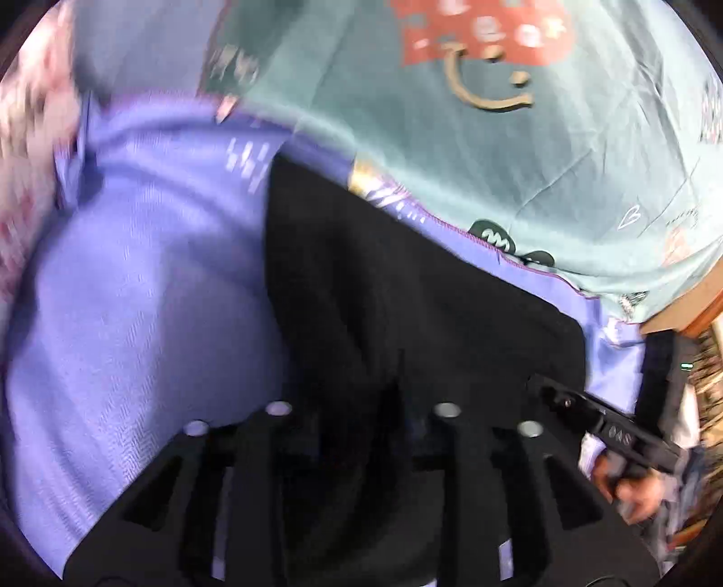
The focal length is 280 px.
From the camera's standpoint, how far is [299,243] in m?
0.129

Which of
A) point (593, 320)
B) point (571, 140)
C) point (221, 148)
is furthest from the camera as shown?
point (593, 320)

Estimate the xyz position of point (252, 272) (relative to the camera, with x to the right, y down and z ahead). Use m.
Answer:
(-0.053, -0.007, 0.128)

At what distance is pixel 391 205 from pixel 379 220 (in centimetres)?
7.0

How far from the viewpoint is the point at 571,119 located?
0.155 m

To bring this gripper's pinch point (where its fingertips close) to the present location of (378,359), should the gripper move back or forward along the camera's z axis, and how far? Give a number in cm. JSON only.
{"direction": "back", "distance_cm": 2.1}

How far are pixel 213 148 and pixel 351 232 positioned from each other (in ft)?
0.311

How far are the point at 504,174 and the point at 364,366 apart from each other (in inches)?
9.05

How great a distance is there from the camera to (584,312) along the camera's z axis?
0.308 m

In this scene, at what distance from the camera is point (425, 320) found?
0.136m

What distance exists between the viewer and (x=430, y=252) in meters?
0.161

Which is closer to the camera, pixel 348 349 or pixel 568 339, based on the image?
pixel 348 349

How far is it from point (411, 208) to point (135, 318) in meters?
0.209

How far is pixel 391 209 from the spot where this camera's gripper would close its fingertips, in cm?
12.8

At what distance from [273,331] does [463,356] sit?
0.100 m

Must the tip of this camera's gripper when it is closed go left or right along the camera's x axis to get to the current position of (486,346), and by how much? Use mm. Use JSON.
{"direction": "right", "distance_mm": 74}

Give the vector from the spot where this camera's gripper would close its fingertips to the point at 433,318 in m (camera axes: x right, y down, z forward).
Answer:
(0.038, -0.019, 0.009)

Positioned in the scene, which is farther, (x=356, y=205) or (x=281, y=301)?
(x=356, y=205)

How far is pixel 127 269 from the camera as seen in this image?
0.102 metres

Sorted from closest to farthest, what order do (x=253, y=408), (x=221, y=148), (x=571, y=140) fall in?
(x=253, y=408) → (x=221, y=148) → (x=571, y=140)

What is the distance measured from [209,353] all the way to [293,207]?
8.4 centimetres

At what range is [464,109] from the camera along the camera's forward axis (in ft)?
0.597

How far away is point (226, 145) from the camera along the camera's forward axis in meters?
0.131

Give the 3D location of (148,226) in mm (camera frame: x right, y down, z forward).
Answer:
(-110, -32, 111)

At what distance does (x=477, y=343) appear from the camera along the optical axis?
14.9 centimetres

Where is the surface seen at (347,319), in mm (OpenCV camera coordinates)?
(-6, 13, 113)

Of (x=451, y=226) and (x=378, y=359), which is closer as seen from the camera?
(x=378, y=359)
